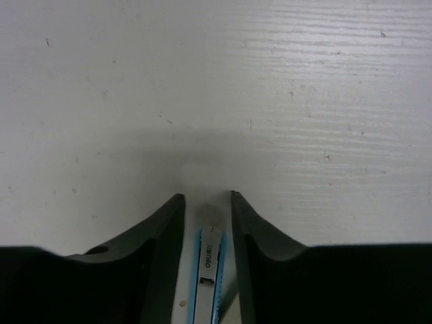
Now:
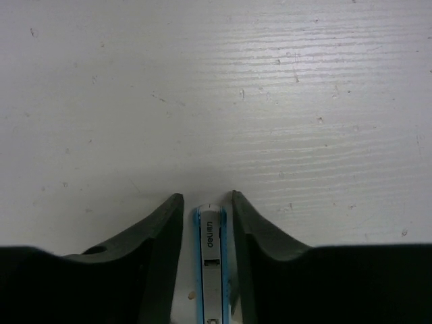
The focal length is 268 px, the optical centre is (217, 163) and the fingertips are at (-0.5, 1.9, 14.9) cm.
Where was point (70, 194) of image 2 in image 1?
[78, 200]
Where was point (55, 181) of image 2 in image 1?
[65, 187]
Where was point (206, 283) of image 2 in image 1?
[200, 299]
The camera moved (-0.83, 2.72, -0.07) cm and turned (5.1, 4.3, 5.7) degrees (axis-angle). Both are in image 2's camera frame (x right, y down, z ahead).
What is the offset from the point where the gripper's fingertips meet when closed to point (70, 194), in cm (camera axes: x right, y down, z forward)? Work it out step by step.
Match in image 1: (78, 200)
Lens distortion: small
Corrected for the turn = (78, 200) rotated by (-5.1, -4.3, -5.7) degrees = (54, 242)
Disparity in y = 242 - 194 = 48 px
Pixels from centre = 242 - 163 = 79 px
Depth = (focal length * move down - pixels from centre * move ahead) / disparity = (268 * 2.72 - 79 * (-0.07)) / 48 = (728.96 - (-5.53)) / 48 = 734.49 / 48 = 15.3 cm
Right of the camera = (x - centre x) * depth / focal length = (70 - 217) * 15.3 / 268 = -8.4 cm
Down from the camera = (y - centre y) * depth / focal length = (194 - 163) * 15.3 / 268 = 1.8 cm
From the fingertips = (right, down, depth) - fingertips = (-8.4, 1.8, 15.3) - (-0.5, 1.9, 14.9) = (-7.9, -0.1, 0.4) cm
Between the fingers? no
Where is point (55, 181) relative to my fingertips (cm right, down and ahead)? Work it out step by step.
Match in image 1: (65, 187)
Lens distortion: small
Corrected for the turn = (65, 187) rotated by (-5.1, -4.3, -5.7) degrees = (39, 230)
Disparity in y = 230 - 181 = 49 px
Pixels from centre = 230 - 163 = 67 px
Depth = (focal length * move down - pixels from centre * move ahead) / disparity = (268 * 2.72 - 67 * (-0.07)) / 49 = (728.96 - (-4.69)) / 49 = 733.65 / 49 = 15.0 cm
Right of the camera = (x - centre x) * depth / focal length = (55 - 217) * 15.0 / 268 = -9.1 cm
Down from the camera = (y - centre y) * depth / focal length = (181 - 163) * 15.0 / 268 = 1.0 cm
From the fingertips = (right, down, depth) - fingertips = (-9.1, 1.0, 15.0) - (-0.5, 1.9, 14.9) = (-8.6, -0.9, 0.1) cm
Between the fingers? no
